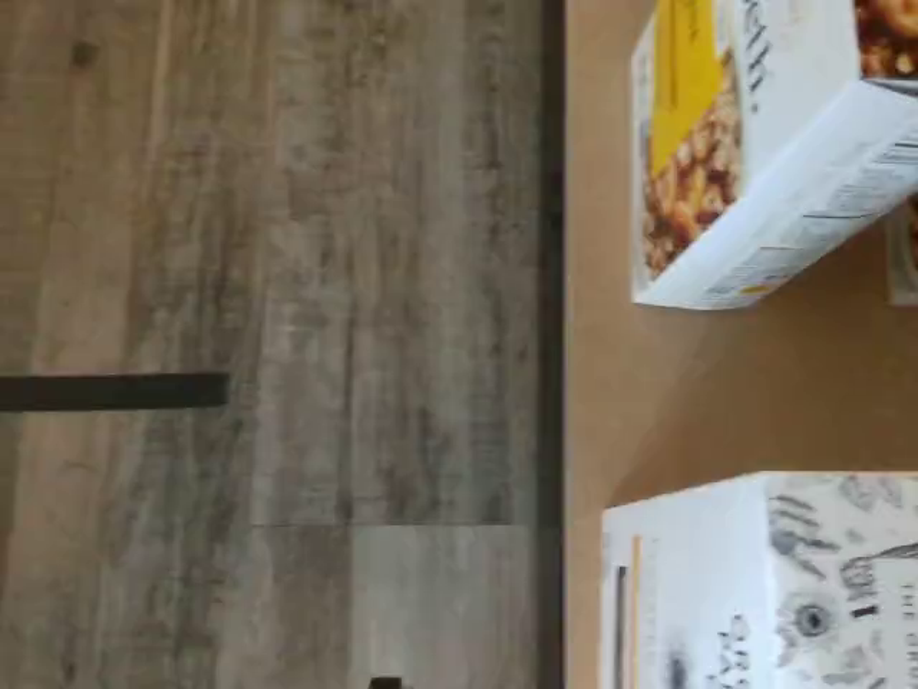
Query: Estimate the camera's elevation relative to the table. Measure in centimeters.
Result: ~39 centimetres
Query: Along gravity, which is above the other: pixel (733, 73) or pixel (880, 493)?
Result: pixel (880, 493)
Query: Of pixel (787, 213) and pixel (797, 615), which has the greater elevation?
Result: pixel (797, 615)
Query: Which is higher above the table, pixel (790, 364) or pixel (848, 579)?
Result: pixel (848, 579)
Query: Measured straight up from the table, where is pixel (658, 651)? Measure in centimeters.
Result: ~9 centimetres
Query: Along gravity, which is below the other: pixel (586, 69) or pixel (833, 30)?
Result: pixel (586, 69)
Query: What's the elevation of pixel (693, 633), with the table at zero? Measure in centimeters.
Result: ~13 centimetres
